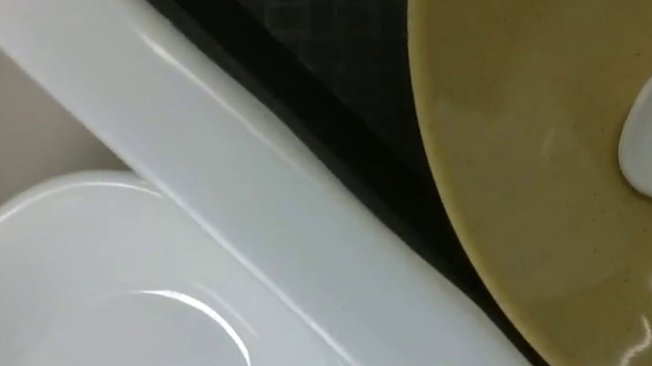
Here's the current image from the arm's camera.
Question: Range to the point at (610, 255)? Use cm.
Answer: It's roughly 24.2 centimeters from the lens.

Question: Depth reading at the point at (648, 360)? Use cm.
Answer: Around 22.2 centimeters.

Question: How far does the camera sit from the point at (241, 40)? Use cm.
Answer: About 28.2 centimeters from the camera.

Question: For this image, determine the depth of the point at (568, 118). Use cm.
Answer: Close to 24.4 centimeters.

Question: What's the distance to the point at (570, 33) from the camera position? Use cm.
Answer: Looks like 24.3 centimeters.

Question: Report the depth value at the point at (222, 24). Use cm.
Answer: Close to 28.4 centimeters.

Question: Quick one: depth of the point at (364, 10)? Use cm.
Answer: Looks like 28.4 centimeters.

